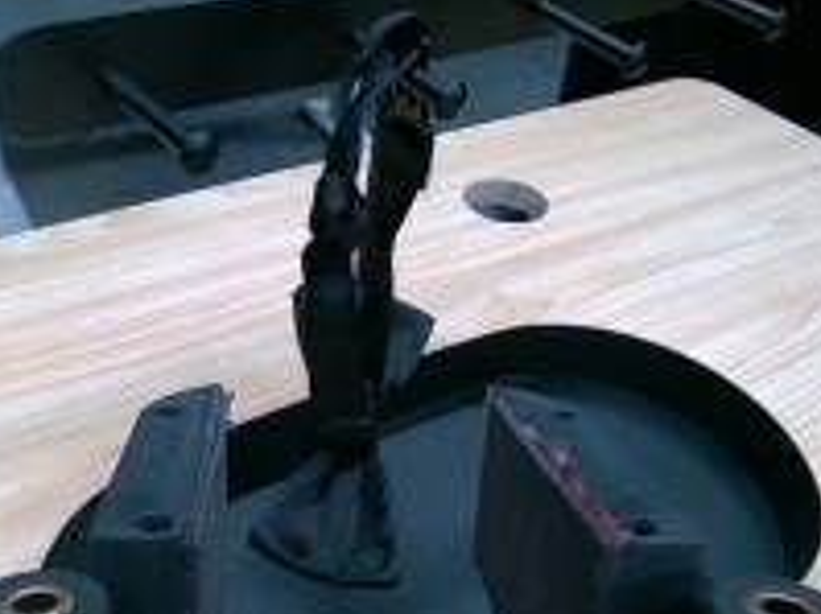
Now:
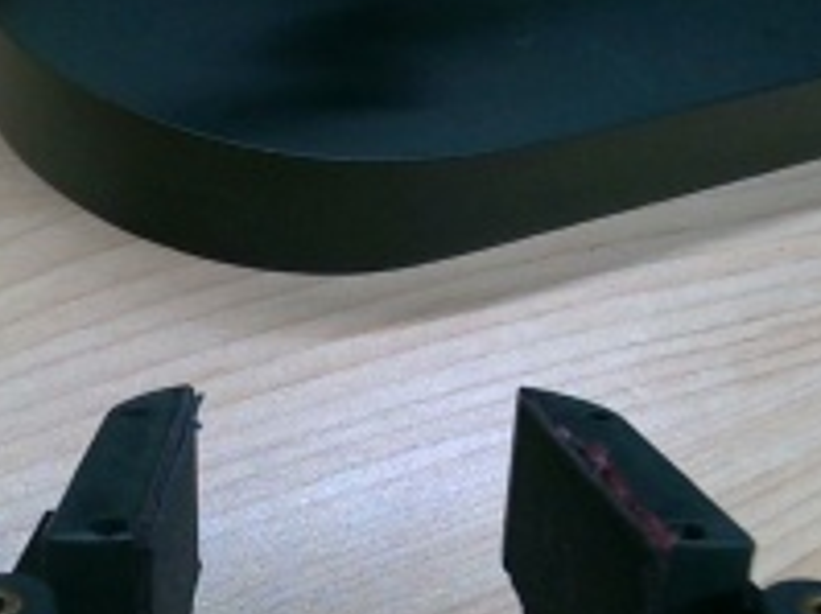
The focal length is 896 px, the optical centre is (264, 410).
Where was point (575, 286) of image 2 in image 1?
out of view
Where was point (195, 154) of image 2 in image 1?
out of view
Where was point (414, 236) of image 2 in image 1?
out of view
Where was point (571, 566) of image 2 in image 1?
on the gripper
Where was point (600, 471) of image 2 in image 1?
on the gripper
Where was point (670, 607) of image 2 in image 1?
on the gripper
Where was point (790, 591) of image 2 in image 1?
on the gripper
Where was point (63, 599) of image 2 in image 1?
on the gripper
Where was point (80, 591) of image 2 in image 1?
on the gripper
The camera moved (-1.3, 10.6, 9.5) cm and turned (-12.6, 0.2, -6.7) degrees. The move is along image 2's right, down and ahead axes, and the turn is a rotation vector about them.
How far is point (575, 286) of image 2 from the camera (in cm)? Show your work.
In image 1: out of view, so can't triangulate
Depth ≈ 18.5 cm
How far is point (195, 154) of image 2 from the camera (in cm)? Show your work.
In image 1: out of view, so can't triangulate
Depth ≈ 15.6 cm
